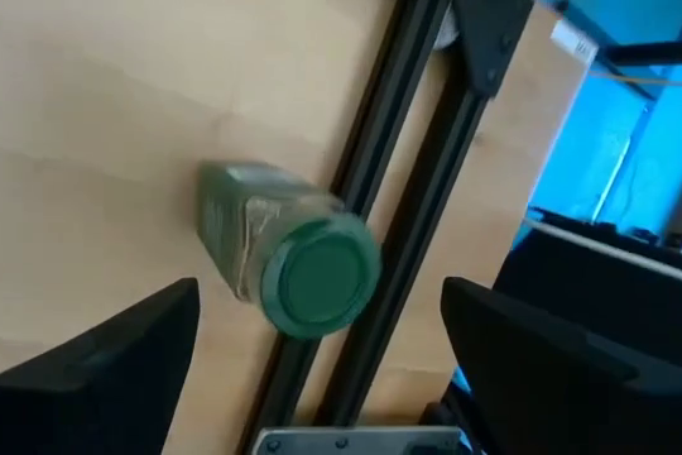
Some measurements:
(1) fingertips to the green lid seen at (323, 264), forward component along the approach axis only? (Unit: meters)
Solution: Approx. 0.029 meters
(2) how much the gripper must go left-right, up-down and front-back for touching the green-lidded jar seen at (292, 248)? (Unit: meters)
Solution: 0.009 meters to the left, 0.002 meters up, 0.027 meters forward
